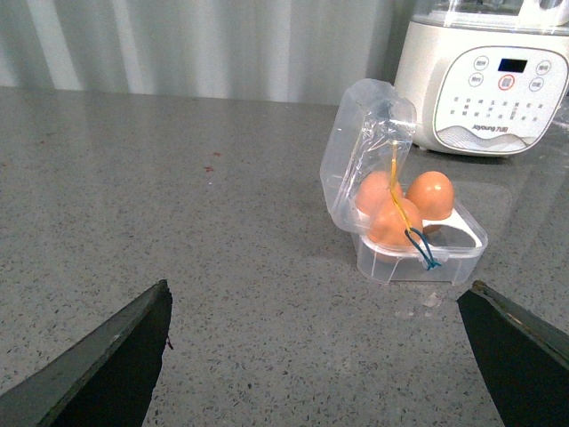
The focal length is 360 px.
1. Work out how much the end effector should move sideways and vertically to point at the white kitchen appliance. (Unit: mm)
You'd go 233 mm to the right and 9 mm up.
2. If the hand keeps moving straight where it points, how far until the fingertips are level with the egg @ x=372, y=195? (Unit: mm)
It's 137 mm.
3. how far left-right is the egg @ x=372, y=195 relative to the hand
(Unit: mm)
About 50 mm to the right, I think.
4. How far ahead of your fingertips is the white kitchen appliance, counting only the way the gripper faces? (Unit: mm)
Approximately 379 mm.
